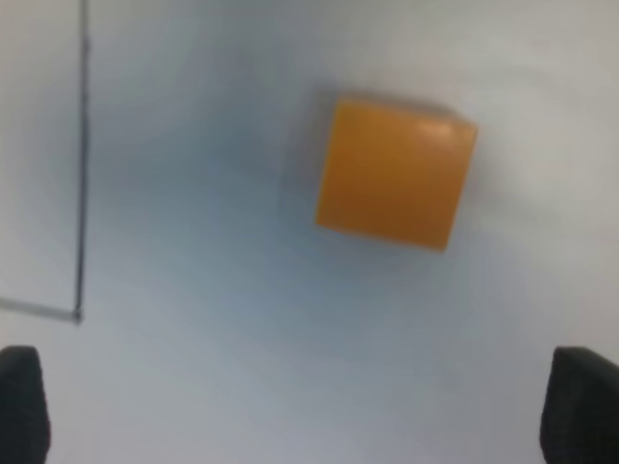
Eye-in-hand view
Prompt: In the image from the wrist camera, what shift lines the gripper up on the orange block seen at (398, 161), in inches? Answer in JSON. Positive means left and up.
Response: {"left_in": -1.3, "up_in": 0.5}

